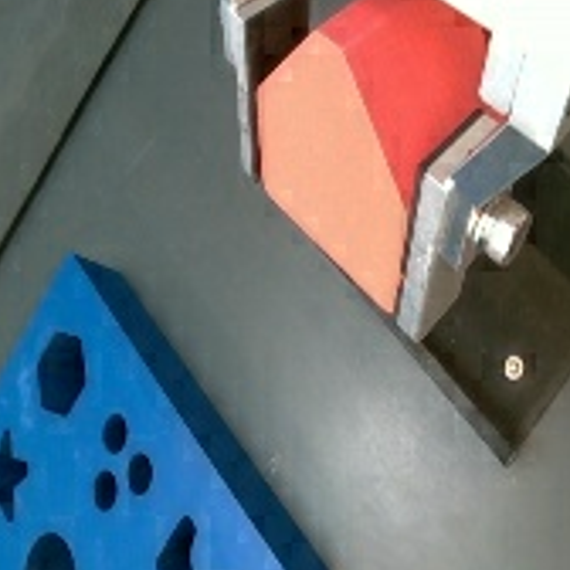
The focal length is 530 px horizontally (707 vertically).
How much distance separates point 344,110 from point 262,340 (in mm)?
237

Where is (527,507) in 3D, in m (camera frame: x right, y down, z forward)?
(0.131, 0.090, 0.274)

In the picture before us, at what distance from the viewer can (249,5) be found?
0.141m

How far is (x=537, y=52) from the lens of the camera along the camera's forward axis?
0.074 m

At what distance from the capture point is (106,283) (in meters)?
0.372

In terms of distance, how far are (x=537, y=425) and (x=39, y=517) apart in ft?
1.007

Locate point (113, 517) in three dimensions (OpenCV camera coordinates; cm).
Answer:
(-10.3, 10.5, 31.8)

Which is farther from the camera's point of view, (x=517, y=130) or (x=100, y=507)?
(x=100, y=507)

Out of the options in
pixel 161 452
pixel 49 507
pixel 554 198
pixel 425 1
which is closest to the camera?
pixel 425 1

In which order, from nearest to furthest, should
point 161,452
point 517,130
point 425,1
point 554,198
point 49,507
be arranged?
point 517,130
point 425,1
point 554,198
point 161,452
point 49,507

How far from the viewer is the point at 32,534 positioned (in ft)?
1.117

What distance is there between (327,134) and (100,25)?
1.171 ft

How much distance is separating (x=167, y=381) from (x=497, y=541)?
20.4 centimetres

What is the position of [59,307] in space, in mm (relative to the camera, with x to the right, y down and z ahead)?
(-150, 11, 360)

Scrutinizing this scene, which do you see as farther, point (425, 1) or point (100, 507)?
point (100, 507)

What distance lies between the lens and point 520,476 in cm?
27.8

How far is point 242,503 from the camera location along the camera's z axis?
289mm

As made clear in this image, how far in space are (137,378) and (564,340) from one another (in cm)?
24.5

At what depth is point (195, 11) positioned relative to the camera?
41.7cm

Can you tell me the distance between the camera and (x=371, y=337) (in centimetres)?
32.3

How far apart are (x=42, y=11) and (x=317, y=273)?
0.863ft

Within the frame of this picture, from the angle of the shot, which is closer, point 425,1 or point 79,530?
point 425,1

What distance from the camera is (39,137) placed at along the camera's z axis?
44.0 cm
